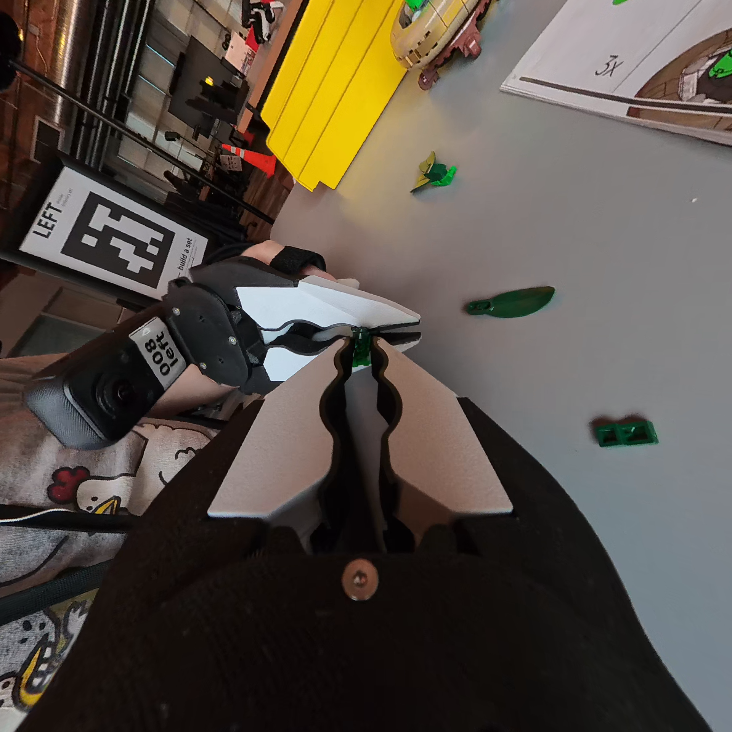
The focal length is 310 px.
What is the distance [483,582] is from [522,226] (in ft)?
0.61

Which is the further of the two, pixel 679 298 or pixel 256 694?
pixel 679 298

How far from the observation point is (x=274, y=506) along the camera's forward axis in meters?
0.07

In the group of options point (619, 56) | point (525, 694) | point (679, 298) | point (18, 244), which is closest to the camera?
point (525, 694)

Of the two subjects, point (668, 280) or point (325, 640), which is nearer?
point (325, 640)

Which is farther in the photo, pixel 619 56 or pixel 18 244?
pixel 18 244

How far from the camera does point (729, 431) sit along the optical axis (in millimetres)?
97

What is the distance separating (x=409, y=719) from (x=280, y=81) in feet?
2.21

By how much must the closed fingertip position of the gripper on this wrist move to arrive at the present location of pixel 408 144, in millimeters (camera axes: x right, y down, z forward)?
(44, -210, 156)

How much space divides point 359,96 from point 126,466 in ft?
1.54

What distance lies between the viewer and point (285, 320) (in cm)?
17.5

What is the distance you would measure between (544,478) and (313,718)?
0.06 metres

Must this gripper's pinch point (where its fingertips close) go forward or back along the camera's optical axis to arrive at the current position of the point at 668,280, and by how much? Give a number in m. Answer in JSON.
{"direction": "back", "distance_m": 0.033}

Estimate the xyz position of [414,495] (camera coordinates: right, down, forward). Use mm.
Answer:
(11, 29, 68)

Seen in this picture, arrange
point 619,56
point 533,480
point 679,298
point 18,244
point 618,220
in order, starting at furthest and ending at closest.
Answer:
point 18,244 > point 619,56 > point 618,220 > point 679,298 > point 533,480

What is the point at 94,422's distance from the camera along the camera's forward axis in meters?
0.14

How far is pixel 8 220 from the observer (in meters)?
0.52

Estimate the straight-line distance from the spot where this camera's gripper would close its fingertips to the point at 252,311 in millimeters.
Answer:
71

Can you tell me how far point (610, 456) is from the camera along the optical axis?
0.387 ft

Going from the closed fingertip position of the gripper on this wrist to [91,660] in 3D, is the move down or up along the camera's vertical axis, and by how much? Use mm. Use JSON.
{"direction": "down", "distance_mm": 56}

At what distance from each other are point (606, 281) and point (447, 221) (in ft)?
0.41

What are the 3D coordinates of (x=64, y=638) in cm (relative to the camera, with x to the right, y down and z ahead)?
(-18.8, 17.0, 19.2)

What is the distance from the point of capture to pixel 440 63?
10.71 inches

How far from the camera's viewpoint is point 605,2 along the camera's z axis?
0.18 metres

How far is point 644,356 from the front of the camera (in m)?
0.12

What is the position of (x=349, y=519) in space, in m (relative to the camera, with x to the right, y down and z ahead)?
(-0.010, 0.096, 0.193)

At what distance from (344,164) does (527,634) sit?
47.9 centimetres
